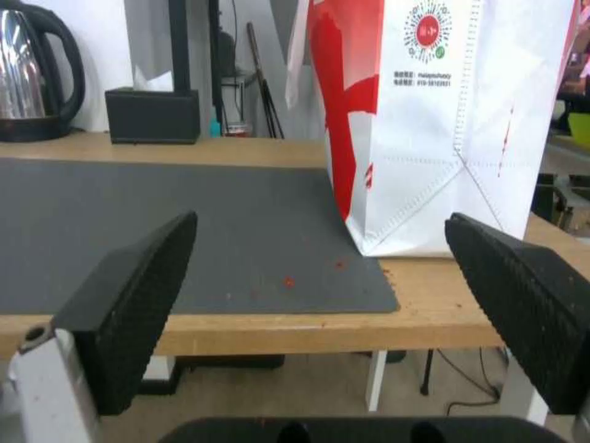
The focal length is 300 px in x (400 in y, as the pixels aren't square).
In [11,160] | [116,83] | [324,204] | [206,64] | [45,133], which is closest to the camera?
[324,204]

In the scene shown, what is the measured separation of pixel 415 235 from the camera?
0.35 metres

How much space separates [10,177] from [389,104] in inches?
23.74

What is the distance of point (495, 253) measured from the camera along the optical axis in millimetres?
94

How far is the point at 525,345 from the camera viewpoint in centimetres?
8.5

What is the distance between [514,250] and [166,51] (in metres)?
1.07

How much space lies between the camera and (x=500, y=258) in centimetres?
9.2

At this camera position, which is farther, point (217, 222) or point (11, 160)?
point (11, 160)

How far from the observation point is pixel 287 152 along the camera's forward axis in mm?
756

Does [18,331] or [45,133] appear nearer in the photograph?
[18,331]

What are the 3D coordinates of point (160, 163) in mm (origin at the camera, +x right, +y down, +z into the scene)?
(-282, -89, 612)

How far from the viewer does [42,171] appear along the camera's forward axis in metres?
0.53

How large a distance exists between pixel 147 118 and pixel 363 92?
24.08 inches

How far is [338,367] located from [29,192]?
120.2 cm

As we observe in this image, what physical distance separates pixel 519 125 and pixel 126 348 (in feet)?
1.23

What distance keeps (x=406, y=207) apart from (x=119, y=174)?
499 millimetres

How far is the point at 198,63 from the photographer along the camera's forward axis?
1.17m

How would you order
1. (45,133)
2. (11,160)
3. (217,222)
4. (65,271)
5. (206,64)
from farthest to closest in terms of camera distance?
(206,64) → (45,133) → (11,160) → (217,222) → (65,271)

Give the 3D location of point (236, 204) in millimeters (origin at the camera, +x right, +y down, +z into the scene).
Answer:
(-96, -20, 470)

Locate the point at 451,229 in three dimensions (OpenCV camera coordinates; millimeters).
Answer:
(62, 2, 120)

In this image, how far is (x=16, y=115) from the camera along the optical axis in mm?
681

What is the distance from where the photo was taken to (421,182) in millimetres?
329

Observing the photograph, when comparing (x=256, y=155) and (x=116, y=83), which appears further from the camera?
(x=116, y=83)
